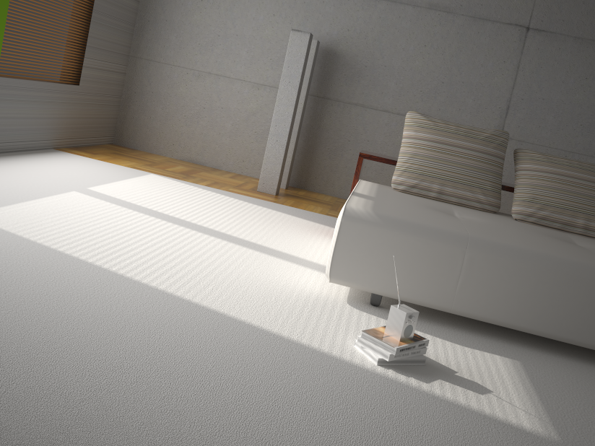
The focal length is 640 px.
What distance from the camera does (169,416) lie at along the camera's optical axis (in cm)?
199

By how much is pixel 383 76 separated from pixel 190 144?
2417 mm

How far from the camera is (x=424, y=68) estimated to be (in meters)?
7.05

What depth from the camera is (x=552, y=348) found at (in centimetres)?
353

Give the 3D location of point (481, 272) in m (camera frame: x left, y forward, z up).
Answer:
(-0.96, 3.35, -0.25)

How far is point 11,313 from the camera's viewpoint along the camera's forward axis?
245 centimetres

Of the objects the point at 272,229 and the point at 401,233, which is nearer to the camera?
the point at 401,233

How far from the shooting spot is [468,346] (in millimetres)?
3242

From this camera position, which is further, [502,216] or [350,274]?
[502,216]

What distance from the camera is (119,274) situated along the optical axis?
3.15 meters

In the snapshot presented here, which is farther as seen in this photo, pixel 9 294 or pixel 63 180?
pixel 63 180

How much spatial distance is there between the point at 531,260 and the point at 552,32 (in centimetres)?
443

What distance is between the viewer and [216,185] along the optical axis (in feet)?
20.9

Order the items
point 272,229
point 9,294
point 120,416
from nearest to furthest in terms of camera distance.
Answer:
point 120,416, point 9,294, point 272,229

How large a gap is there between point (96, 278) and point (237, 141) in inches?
183

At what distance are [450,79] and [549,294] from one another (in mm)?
4218

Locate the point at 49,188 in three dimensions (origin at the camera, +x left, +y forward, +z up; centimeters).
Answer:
(180, 463, 25)

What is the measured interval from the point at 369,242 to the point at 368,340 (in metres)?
0.73

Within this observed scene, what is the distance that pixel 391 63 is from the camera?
709 centimetres

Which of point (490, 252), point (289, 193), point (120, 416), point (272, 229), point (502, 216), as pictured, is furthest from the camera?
point (289, 193)

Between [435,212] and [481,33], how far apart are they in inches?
148

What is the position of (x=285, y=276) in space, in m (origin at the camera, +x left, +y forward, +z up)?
(0.07, 3.74, -0.31)

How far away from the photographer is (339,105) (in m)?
7.26
